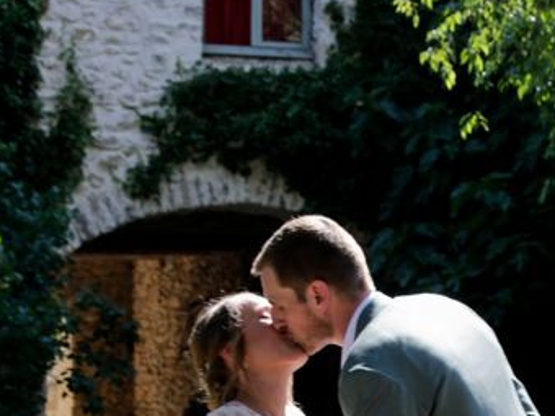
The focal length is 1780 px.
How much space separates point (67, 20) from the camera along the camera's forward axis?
42.4ft

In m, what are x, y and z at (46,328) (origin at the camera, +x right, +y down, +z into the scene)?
(-1.50, 0.79, 11.66)

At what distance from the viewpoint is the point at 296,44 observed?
13.6m

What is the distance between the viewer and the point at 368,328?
3610mm

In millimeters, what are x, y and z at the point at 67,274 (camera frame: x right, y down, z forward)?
(-1486, 474, 12700)

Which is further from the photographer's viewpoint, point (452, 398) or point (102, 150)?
point (102, 150)

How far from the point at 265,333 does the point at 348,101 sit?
352 inches

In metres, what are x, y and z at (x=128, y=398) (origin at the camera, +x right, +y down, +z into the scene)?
(-1.71, 2.19, 20.51)

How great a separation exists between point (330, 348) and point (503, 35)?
5.26 meters

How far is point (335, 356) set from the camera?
14.1 metres

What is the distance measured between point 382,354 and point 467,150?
8.95 metres

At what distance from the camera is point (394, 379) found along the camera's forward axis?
138 inches

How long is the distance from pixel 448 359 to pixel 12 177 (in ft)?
30.1

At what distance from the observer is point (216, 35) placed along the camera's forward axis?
532 inches

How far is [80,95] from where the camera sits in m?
12.9

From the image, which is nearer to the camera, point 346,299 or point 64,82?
point 346,299

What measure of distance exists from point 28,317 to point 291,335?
7.68 metres

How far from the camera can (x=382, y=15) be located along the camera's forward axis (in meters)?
13.3

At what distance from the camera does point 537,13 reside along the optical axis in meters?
9.29

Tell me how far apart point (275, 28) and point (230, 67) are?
562 mm

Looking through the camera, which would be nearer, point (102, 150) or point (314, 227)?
point (314, 227)
